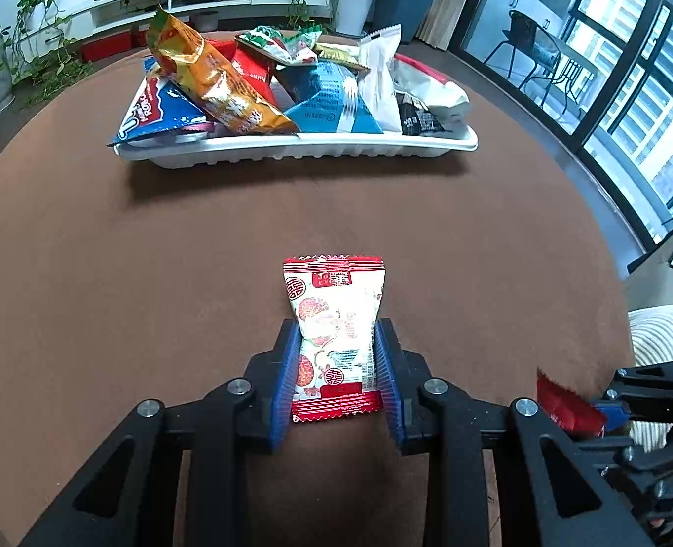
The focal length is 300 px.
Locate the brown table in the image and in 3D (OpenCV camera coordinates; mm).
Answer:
(98, 256), at (-151, -8, 149)

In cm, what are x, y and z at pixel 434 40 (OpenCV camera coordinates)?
(92.2, -215.5, 211.7)

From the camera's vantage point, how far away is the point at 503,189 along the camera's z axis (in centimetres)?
25.3

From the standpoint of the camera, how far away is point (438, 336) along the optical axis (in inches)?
6.46

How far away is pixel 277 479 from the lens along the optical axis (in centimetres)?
11.4

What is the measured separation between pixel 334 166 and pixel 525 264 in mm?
171

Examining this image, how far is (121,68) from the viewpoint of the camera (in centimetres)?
26.4

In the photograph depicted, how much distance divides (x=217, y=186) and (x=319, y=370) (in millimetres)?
143

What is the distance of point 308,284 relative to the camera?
0.13 m

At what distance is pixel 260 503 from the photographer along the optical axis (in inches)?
4.21

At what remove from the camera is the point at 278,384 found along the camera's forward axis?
8.2 cm

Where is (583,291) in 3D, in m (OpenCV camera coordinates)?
(0.230, 0.022, 0.214)

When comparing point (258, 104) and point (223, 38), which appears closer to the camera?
point (258, 104)

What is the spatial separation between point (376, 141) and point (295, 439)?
193 mm

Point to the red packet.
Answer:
(563, 409)

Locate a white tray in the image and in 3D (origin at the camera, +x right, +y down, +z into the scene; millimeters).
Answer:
(296, 152), at (-29, -85, 202)

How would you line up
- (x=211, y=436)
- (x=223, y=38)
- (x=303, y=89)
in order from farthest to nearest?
(x=223, y=38)
(x=303, y=89)
(x=211, y=436)

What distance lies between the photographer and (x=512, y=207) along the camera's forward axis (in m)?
0.24

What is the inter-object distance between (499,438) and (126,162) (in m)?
0.28

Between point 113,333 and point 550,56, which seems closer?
point 113,333
